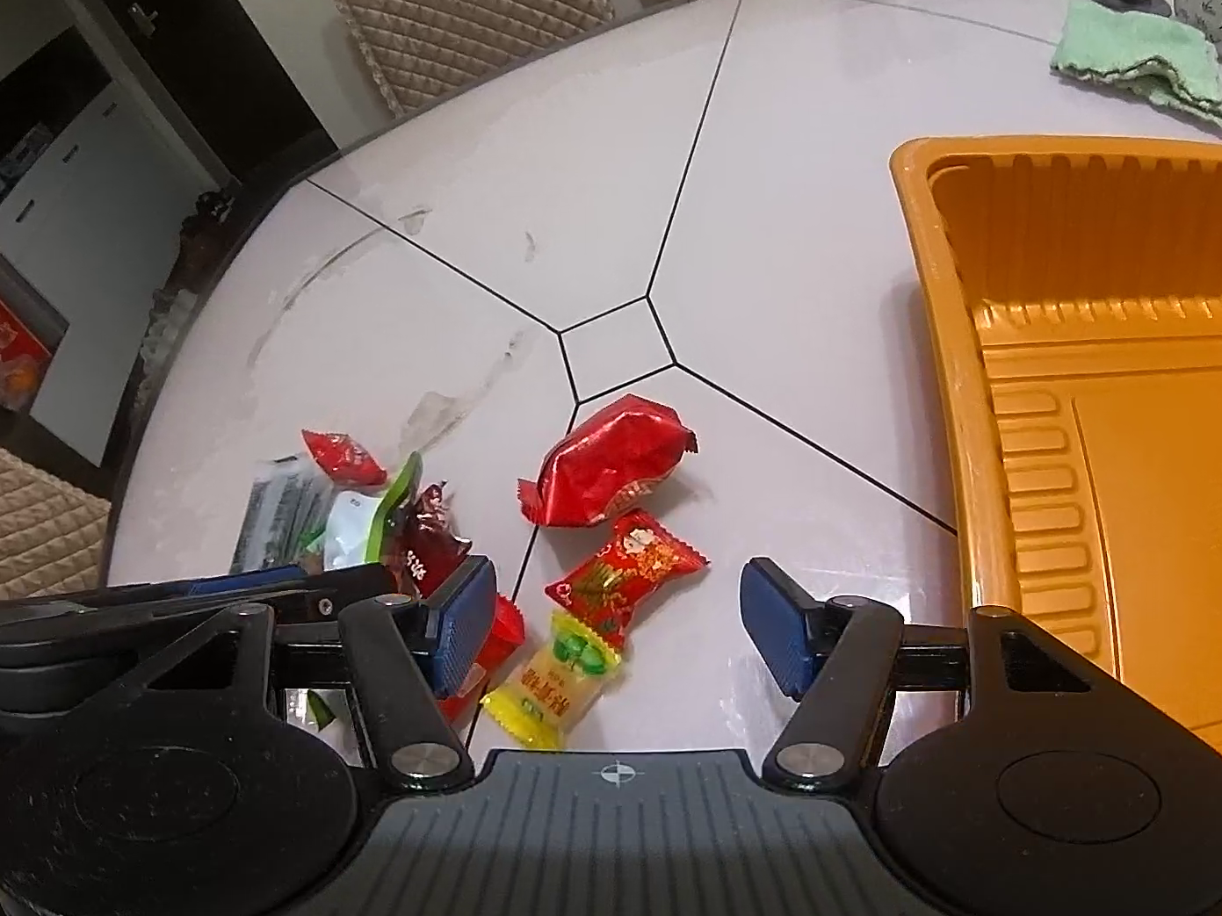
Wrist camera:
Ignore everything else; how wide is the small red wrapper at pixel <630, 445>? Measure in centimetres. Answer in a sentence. For the small red wrapper at pixel <630, 445>, the width is 3.2 centimetres.
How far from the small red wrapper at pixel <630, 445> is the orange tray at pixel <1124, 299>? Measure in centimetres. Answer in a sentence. A straight line from the orange tray at pixel <1124, 299> to the small red wrapper at pixel <630, 445> would be 21.7 centimetres long.
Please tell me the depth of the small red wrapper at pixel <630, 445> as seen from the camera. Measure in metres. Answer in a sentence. Along the camera's viewing axis, the small red wrapper at pixel <630, 445> is 0.224 metres out.
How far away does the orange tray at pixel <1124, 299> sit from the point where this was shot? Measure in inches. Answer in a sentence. The distance from the camera to the orange tray at pixel <1124, 299> is 8.4 inches.
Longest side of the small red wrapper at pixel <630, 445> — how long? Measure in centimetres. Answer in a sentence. In the real world, the longest dimension of the small red wrapper at pixel <630, 445> is about 6.0 centimetres.
